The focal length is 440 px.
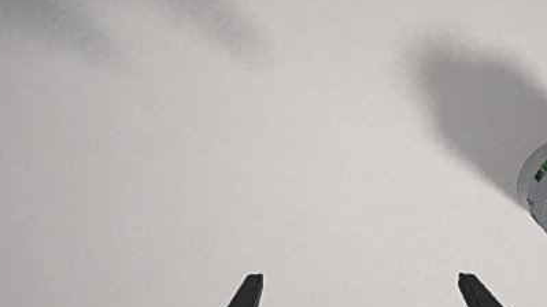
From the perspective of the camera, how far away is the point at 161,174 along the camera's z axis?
27.1 centimetres

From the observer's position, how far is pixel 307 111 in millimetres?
248

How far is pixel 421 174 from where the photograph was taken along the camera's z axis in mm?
252

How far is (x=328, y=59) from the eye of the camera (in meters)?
0.237

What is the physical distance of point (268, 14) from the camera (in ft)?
0.765

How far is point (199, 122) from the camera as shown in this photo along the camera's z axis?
258 mm

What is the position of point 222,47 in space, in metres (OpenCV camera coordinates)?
(-0.026, -0.057, 0.242)

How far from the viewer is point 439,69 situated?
0.231 meters

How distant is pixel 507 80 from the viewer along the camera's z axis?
22.8cm

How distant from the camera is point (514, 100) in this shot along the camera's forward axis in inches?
9.10
